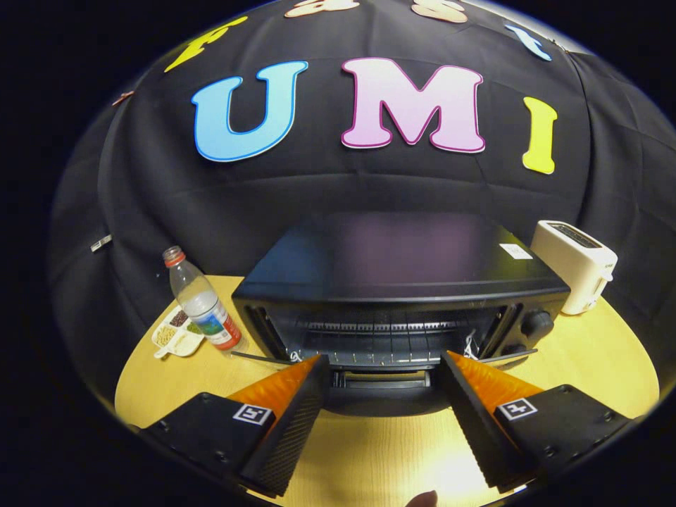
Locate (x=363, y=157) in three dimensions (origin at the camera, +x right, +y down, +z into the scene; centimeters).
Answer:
(4.7, -24.5, 47.0)

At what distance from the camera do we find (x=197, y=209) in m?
0.53

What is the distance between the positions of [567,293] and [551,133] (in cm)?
67.0

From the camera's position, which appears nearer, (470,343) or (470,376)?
(470,376)

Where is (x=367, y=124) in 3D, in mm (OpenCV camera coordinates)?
(49, -327, 431)

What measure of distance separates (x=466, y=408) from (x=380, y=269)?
14.4 centimetres

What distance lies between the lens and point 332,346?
303 mm

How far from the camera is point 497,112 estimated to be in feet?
1.23

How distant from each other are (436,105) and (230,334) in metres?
0.65

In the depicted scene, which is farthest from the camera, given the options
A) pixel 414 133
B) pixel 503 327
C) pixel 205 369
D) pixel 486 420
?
pixel 414 133

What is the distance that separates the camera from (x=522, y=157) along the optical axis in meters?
0.43

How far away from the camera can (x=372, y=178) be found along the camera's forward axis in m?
0.49

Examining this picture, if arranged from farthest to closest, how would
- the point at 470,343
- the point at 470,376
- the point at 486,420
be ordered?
the point at 470,343
the point at 470,376
the point at 486,420

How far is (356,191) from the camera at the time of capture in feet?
1.67

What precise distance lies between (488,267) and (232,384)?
15.17 inches

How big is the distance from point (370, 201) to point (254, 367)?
452 millimetres

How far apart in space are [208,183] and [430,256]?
1.826 feet

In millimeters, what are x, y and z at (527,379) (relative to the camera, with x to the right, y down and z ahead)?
(255, 209, 193)

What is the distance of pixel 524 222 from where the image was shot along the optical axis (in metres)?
0.52

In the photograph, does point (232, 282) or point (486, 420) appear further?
point (232, 282)

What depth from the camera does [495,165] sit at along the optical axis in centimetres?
44.9

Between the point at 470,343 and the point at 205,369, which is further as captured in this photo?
the point at 205,369

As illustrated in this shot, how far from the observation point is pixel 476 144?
42.8 cm
